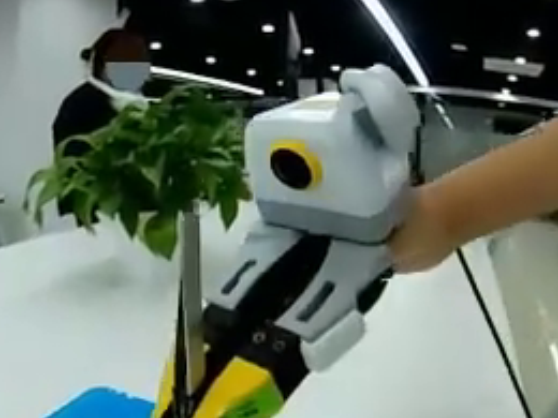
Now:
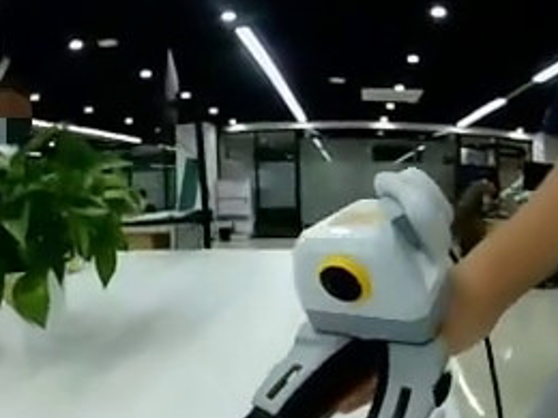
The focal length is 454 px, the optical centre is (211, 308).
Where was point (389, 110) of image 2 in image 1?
[511, 82]
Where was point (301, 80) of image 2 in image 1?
[423, 44]
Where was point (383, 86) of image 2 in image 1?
[504, 57]
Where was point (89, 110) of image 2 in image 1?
[210, 60]
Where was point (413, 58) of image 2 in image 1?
[533, 32]
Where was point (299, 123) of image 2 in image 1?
[421, 87]
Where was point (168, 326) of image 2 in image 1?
hidden
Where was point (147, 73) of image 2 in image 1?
[269, 28]
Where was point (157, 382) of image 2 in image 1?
hidden
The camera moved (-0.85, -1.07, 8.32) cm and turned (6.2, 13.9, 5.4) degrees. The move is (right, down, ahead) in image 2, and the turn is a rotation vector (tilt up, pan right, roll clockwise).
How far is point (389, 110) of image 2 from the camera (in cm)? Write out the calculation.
In image 1: (511, 82)
Lens distortion: too large to triangulate
Estimated depth: about 519.6 cm
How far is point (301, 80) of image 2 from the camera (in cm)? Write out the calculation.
In image 1: (423, 44)
Lens distortion: too large to triangulate
Estimated depth: about 508.2 cm
